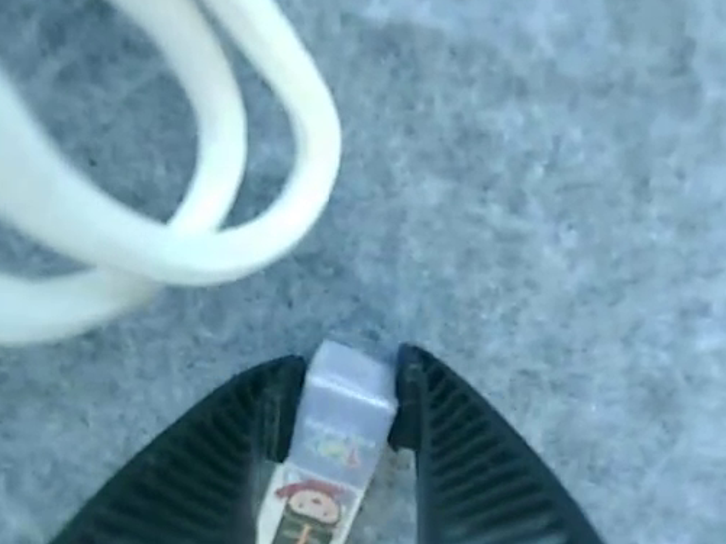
Question: What's the camera's distance to the spot at (x=193, y=50)?
a: 16.8 cm
b: 10.9 cm
Answer: b: 10.9 cm

Question: What distance separates the spot at (x=565, y=324) from the camera?
a: 5.6 cm
b: 2.7 cm
c: 1.3 cm
d: 11.7 cm
Answer: d: 11.7 cm

Question: Which is closer: the spot at (x=257, y=7), the spot at (x=38, y=533)?
a: the spot at (x=257, y=7)
b: the spot at (x=38, y=533)
Answer: a: the spot at (x=257, y=7)

Question: Give me the range from the camera to the spot at (x=505, y=360).
a: 6.8 cm
b: 21.3 cm
c: 12.1 cm
d: 3.9 cm
Answer: c: 12.1 cm

Question: does the camera sit more than 6 cm from the spot at (x=338, y=215)
a: No
b: Yes
Answer: b: Yes

